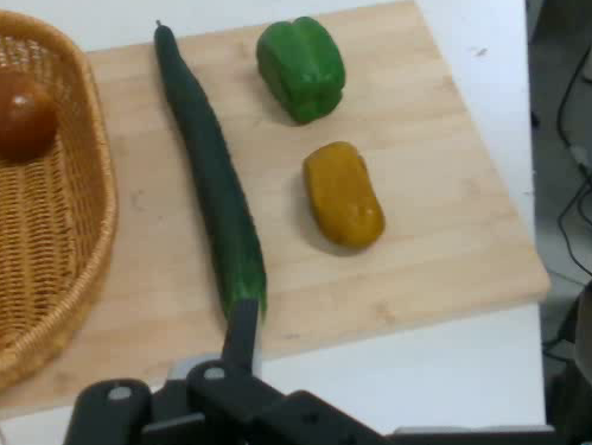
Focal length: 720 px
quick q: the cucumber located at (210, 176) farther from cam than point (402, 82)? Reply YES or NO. NO
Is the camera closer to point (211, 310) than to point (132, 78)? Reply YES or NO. YES
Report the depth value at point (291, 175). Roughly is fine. 25 inches
